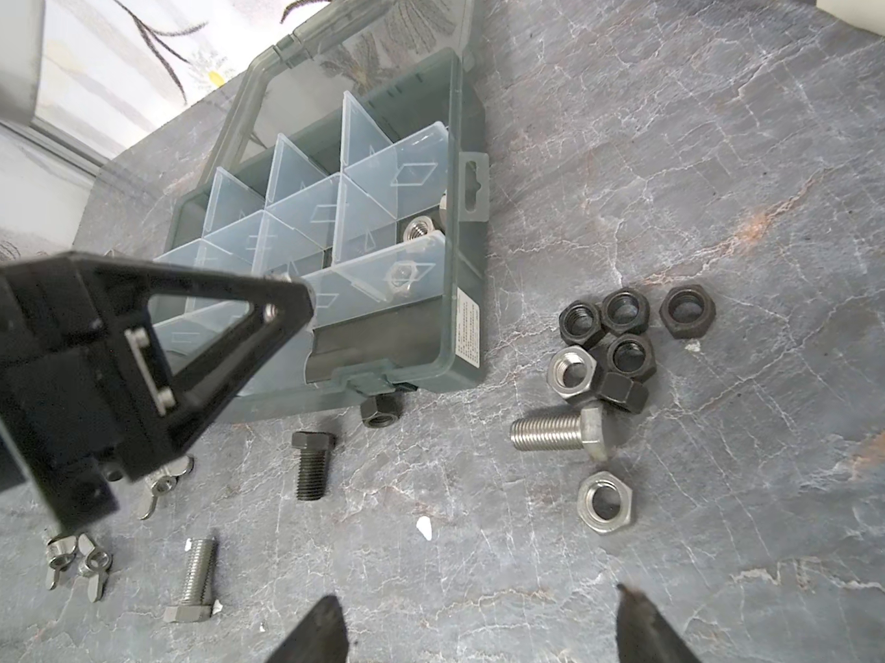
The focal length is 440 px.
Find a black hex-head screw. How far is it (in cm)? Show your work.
Location: (313, 443)
Edges: (313, 432), (313, 500)
Span in the image = 500 − 432 = 68 px
True span ≈ 4.1 cm
Depth = focal length × true span ÷ span in the image = 440 × 4.1 ÷ 68 = 26.5 cm
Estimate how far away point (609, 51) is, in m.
0.272
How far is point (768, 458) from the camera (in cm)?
17.8
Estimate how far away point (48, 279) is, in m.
0.118
